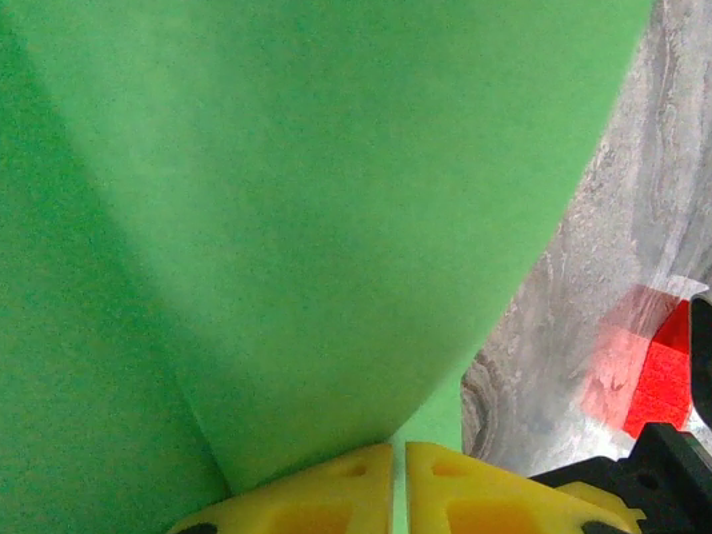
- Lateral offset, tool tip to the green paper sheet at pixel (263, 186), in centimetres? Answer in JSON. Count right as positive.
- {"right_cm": -1.5}
